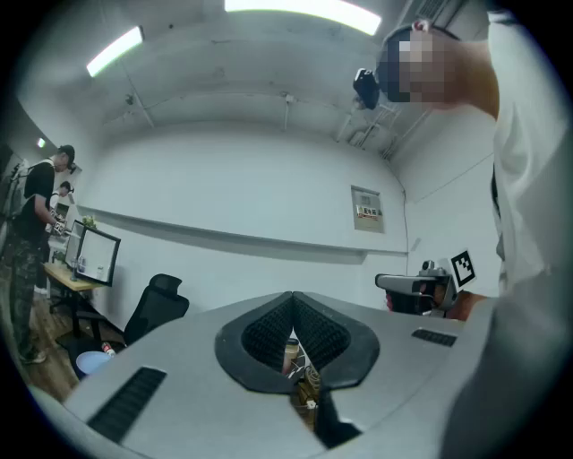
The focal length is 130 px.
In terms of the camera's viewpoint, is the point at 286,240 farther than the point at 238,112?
No

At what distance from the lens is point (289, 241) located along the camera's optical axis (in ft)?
3.850

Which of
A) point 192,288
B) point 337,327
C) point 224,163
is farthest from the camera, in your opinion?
point 224,163

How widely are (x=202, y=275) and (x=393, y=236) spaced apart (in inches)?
80.78

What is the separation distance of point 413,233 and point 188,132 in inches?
128.14

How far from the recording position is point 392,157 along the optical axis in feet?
5.603

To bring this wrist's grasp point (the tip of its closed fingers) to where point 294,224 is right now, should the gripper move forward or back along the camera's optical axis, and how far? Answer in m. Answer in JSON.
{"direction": "forward", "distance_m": 1.096}

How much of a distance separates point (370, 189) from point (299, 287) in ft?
4.598

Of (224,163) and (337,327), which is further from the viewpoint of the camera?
(224,163)

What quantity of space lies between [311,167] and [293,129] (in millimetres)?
724

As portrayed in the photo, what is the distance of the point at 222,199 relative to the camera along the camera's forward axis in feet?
3.902

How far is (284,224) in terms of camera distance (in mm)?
1193

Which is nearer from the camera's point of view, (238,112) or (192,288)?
(192,288)

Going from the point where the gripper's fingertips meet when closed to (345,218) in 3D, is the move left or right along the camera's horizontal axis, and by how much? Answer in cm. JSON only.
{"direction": "right", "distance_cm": 55.9}

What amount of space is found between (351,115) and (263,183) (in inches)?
54.30

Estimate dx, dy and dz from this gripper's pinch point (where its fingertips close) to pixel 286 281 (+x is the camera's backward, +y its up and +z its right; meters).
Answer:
(-1.070, -0.427, -0.026)

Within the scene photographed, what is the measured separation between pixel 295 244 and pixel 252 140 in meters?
1.358

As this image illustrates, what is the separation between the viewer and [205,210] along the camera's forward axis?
1.136 meters

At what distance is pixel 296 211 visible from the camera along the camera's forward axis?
1251mm

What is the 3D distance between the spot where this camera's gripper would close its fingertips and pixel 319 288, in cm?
122.7

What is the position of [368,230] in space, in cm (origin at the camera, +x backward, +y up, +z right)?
(-133.0, -2.7, 85.4)

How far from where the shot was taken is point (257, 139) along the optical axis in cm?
147.9

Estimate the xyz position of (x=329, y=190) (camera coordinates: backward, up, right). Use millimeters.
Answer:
(-1379, 404, 428)

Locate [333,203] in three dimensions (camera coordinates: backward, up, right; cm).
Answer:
(-133.6, 25.1, 45.8)

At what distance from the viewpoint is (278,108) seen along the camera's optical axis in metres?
1.395

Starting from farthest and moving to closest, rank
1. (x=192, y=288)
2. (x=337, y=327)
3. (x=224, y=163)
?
(x=224, y=163) → (x=192, y=288) → (x=337, y=327)

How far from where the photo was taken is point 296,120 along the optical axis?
1535mm
